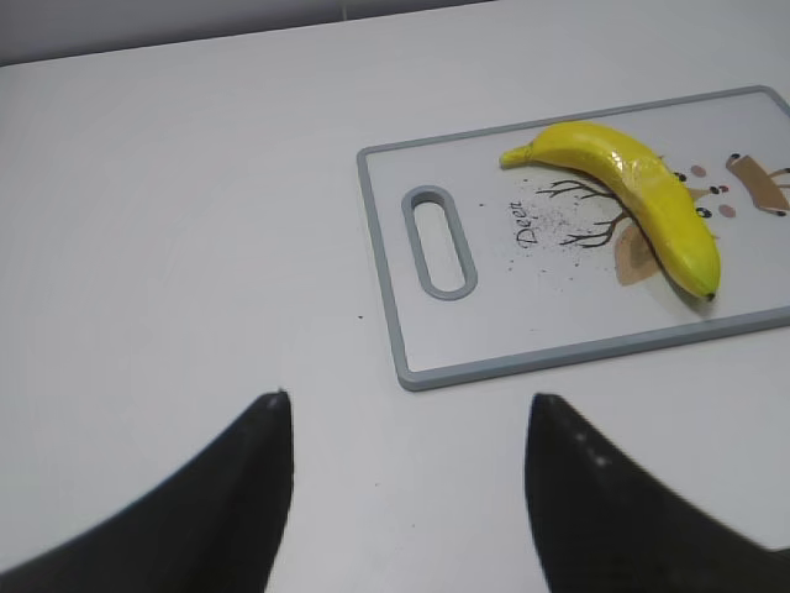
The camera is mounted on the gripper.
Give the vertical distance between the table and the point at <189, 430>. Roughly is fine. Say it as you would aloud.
Zero centimetres.
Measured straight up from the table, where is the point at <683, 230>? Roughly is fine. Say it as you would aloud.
Three centimetres.
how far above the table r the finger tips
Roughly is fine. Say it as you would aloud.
Twenty-two centimetres.
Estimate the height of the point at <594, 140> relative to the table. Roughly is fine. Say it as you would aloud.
Three centimetres.
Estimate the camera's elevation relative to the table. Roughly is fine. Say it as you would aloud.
Thirty-four centimetres.
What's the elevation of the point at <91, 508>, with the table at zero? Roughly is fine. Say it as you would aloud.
Zero centimetres.
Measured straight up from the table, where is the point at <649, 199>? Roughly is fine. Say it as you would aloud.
Three centimetres.
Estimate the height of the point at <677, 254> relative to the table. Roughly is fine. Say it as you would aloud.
Three centimetres.
